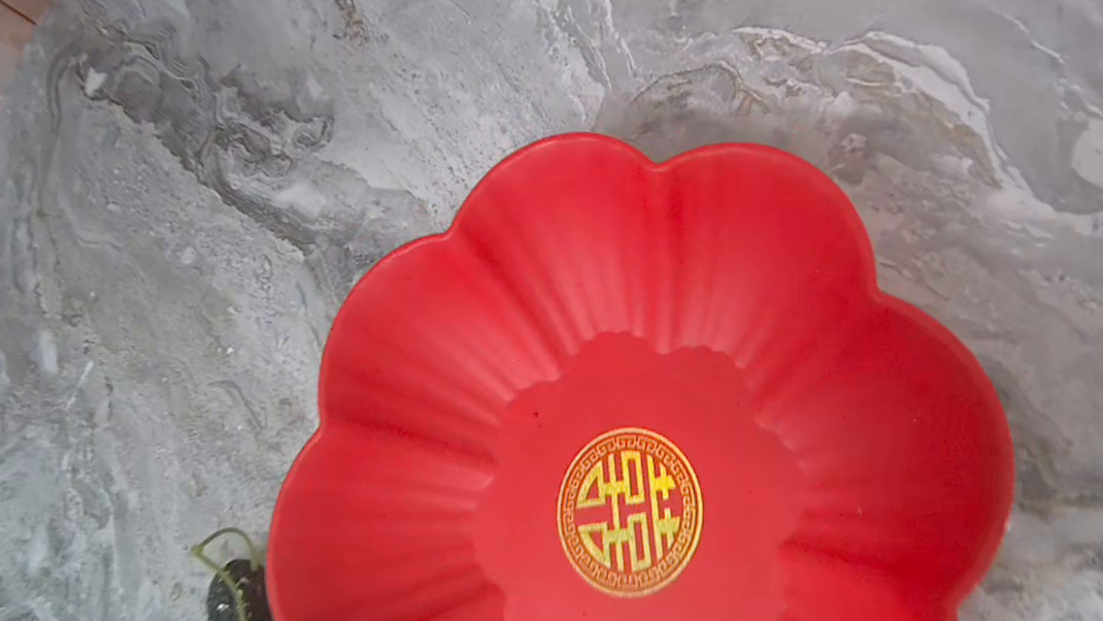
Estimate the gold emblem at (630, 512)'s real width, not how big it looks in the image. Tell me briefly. Around 5.9 centimeters across.
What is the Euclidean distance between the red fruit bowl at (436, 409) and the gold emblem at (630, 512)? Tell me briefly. 9.2 centimeters or so.
